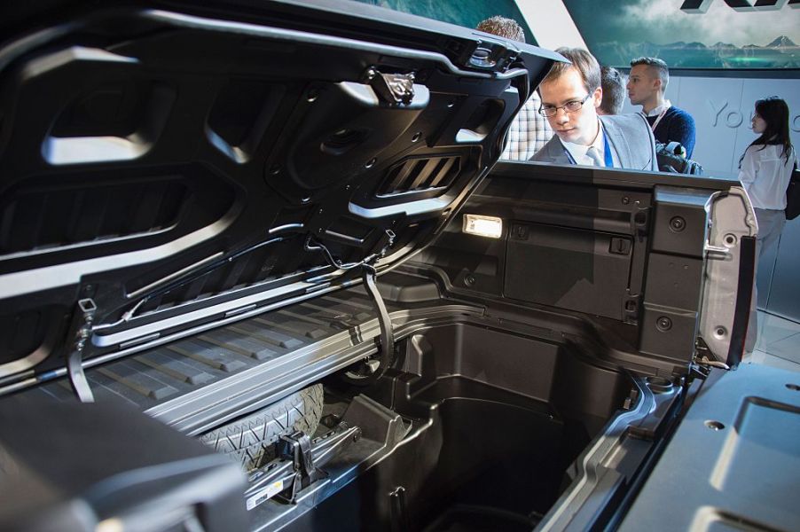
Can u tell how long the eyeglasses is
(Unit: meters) 0.13
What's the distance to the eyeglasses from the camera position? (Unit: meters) 2.12
